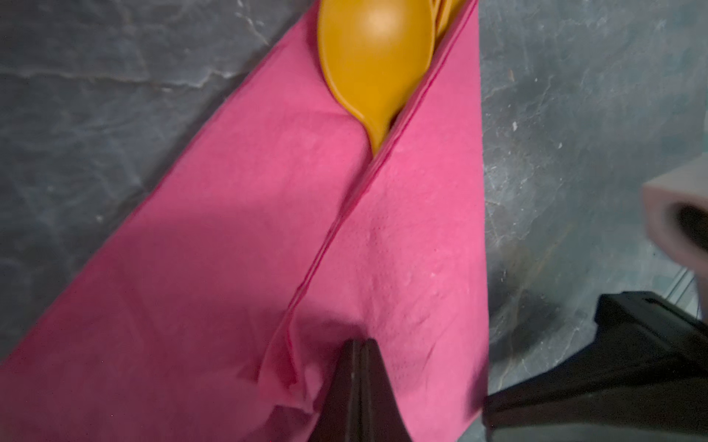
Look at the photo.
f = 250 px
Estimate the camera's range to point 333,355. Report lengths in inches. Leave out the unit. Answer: 3.5
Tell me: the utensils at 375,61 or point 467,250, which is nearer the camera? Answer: utensils at 375,61
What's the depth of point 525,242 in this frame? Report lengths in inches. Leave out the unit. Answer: 6.0
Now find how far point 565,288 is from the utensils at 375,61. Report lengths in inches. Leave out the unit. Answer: 8.1
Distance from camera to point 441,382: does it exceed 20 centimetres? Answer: no
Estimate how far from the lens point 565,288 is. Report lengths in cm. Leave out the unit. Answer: 18.5
